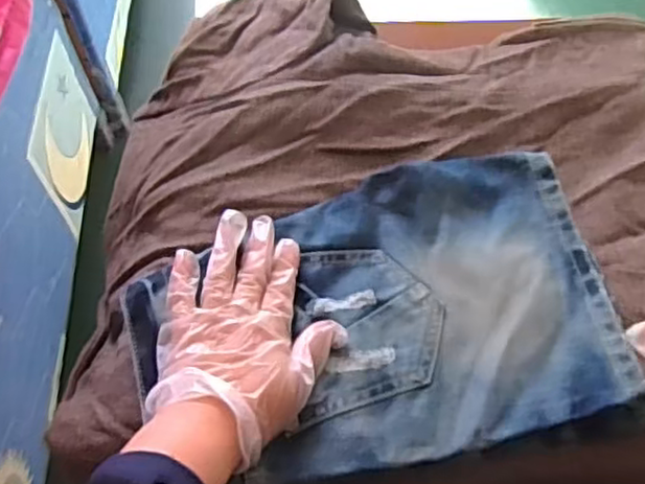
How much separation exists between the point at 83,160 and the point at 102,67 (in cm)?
18.0

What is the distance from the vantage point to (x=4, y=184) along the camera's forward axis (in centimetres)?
75.7

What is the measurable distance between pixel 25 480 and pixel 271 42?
52.3cm

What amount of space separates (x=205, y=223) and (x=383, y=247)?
0.154 m

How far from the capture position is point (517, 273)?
1.883ft

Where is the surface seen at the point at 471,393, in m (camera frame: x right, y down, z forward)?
(0.106, 0.106, 0.524)

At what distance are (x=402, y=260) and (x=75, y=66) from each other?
67.3 centimetres

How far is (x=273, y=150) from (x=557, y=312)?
27.8 centimetres

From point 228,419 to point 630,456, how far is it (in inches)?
11.14

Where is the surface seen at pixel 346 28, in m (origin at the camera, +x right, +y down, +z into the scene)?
(0.025, -0.231, 0.744)

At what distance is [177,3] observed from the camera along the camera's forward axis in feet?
4.514

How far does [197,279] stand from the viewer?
55.2 centimetres

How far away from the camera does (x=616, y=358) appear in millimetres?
533

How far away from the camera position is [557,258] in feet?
1.918

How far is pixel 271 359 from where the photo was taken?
1.659ft

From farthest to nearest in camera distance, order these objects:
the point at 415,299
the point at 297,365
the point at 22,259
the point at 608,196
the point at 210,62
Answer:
the point at 22,259 → the point at 210,62 → the point at 608,196 → the point at 415,299 → the point at 297,365

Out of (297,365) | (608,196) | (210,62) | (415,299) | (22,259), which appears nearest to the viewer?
(297,365)

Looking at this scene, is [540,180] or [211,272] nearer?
[211,272]

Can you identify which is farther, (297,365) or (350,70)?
(350,70)

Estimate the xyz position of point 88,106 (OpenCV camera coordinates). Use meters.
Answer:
(-0.364, -0.212, 1.066)

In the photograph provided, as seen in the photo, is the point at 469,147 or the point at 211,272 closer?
the point at 211,272

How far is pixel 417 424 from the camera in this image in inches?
20.11

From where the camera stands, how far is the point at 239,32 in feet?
2.333
